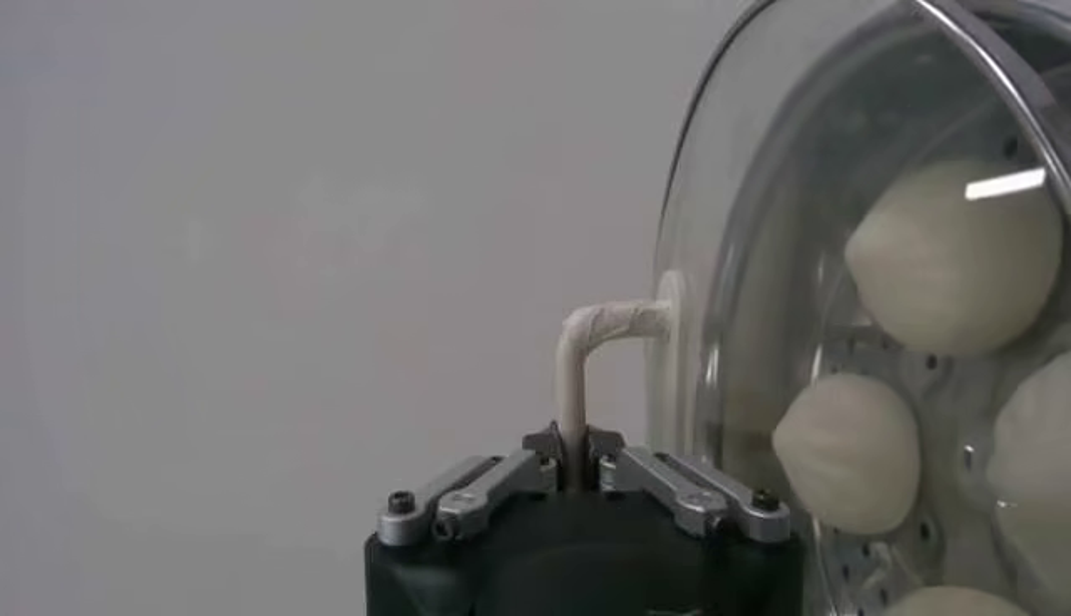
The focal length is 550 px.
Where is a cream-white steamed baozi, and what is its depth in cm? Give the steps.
Pixel: (845, 432)
Opposite edges: (846, 374), (846, 531)
Size in the image = 531 − 374 = 157 px
Actual size ≈ 7.5 cm
Depth = focal length × actual size / size in the image = 550 × 7.5 / 157 = 26.3 cm
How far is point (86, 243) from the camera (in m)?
0.503
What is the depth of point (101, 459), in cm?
49.7
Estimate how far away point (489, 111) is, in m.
0.551
